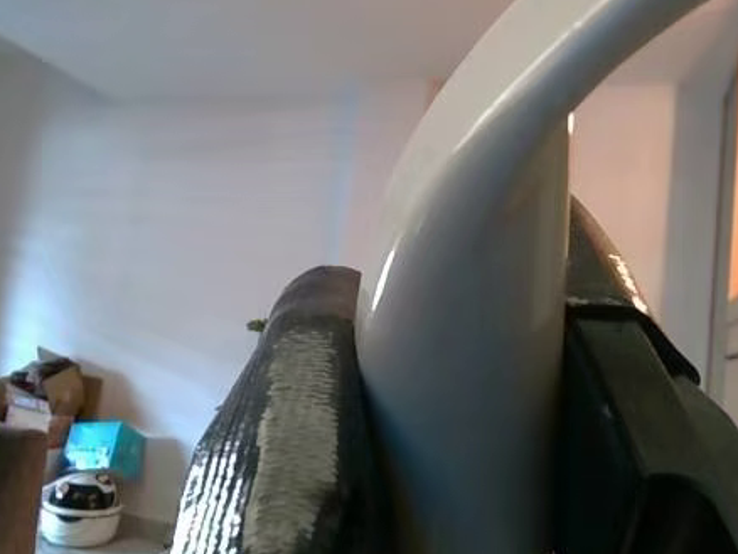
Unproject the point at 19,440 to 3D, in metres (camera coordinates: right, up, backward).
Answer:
(-0.502, -0.235, -0.969)

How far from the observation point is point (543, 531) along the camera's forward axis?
0.073 m

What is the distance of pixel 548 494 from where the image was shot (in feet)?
0.235

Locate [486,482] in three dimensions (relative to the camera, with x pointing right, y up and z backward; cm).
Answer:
(1.2, -2.1, -7.0)

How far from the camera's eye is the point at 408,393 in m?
0.066

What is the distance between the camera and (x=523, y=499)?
0.232ft

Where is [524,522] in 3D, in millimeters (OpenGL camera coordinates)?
(17, -26, -72)

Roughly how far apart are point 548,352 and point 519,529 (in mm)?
20

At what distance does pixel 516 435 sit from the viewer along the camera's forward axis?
0.068 meters

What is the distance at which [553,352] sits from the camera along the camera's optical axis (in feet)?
0.219

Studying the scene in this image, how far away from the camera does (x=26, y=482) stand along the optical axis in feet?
3.137

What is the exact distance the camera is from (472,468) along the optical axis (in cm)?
6.9

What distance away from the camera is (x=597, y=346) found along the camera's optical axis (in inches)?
2.53

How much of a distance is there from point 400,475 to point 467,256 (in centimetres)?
2.5
